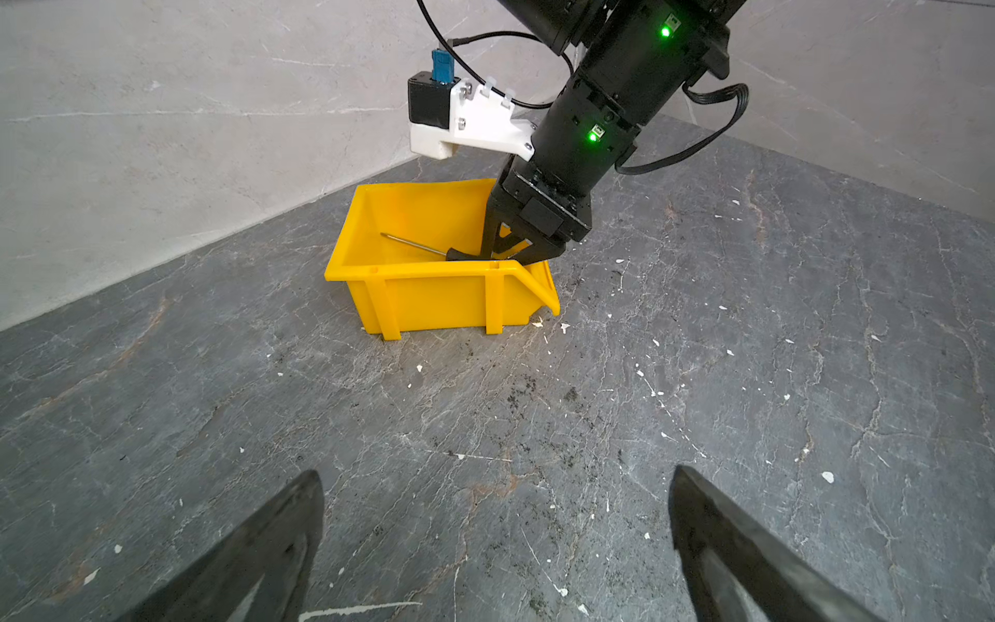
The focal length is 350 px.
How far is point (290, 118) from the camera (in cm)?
42.3
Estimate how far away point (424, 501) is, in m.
0.232
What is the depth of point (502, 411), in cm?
27.3
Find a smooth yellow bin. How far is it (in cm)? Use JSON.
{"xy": [412, 292], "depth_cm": 27.6}
